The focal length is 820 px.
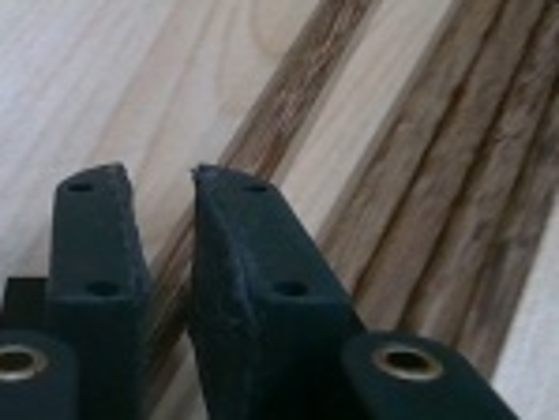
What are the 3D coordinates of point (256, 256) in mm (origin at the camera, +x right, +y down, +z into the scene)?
(-3, 5, 83)

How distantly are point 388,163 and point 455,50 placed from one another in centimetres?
3.0

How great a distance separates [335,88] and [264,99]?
0.01 m

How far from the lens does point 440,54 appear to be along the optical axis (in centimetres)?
15.5

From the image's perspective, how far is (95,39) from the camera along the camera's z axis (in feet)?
0.45

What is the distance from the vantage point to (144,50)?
138 millimetres

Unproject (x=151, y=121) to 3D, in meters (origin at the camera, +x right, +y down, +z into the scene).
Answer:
(-0.021, -0.014, 0.131)

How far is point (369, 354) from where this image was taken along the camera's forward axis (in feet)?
0.25

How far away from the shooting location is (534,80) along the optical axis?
15.6 cm

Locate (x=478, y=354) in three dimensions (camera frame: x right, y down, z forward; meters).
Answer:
(0.027, 0.021, 0.127)

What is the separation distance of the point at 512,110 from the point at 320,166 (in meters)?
0.04

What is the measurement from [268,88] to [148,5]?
0.085 ft

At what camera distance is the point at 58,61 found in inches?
5.16

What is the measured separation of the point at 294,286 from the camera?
0.261 feet

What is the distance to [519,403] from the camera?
0.13m

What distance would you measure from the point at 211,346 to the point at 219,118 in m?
0.06

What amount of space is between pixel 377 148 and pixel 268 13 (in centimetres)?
3.2

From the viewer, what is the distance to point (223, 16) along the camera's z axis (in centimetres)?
14.6
